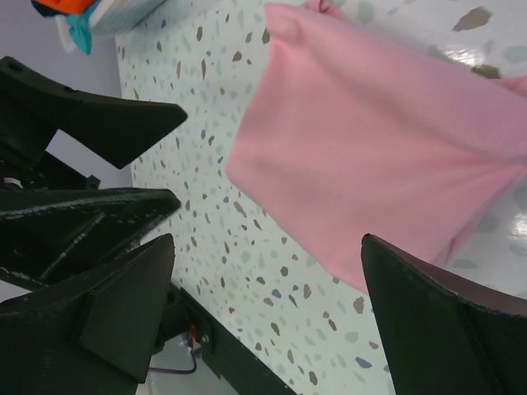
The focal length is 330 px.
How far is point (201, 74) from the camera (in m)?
0.449
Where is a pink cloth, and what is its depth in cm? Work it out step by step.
Location: (366, 136)
Opposite edges: (247, 108), (490, 203)
Span in pixels = √((490 − 247)² + (203 − 108)²) = 261 px
Actual span ≈ 21.6 cm
Distance from the camera = focal length × actual span ÷ span in pixels = 330 × 21.6 ÷ 261 = 27.3 cm
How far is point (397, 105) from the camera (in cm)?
22.2
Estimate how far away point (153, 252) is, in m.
0.123
